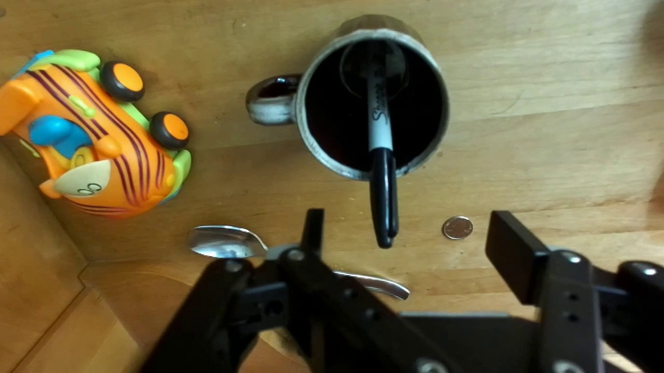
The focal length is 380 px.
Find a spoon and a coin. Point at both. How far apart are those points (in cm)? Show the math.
Spoon: at (224, 242), depth ~ 33.0 cm
Coin: at (457, 227), depth ~ 31.9 cm
Gap in the image plane ~ 19.9 cm
Depth gap = 33.0 - 31.9 = 1.1 cm
Distance = sqrt(gap in the image plane**2 + depth gap**2) = sqrt(19.9**2 + 1.1**2) = 19.9 cm
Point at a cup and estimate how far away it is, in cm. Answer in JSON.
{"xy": [442, 111], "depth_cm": 18.1}
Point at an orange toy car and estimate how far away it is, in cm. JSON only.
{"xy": [125, 151], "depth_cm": 24.7}
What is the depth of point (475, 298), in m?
0.362
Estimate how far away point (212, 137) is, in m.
0.294
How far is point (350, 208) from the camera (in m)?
0.319
